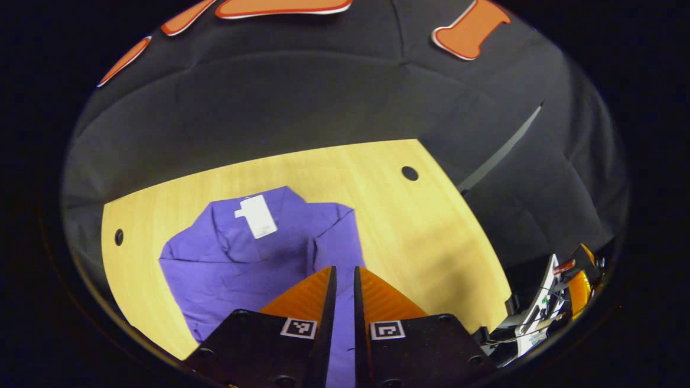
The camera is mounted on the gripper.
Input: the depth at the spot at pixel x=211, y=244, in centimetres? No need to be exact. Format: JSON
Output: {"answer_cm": 31}
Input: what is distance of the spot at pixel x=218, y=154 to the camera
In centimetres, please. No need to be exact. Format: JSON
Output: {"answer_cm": 36}
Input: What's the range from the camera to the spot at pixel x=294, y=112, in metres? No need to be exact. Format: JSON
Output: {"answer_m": 0.34}
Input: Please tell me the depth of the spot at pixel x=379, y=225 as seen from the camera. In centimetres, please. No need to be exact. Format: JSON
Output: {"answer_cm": 42}
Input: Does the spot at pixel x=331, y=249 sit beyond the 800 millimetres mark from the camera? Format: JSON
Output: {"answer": false}
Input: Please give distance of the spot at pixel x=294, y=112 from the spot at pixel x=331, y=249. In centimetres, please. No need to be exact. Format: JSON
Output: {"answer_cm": 31}
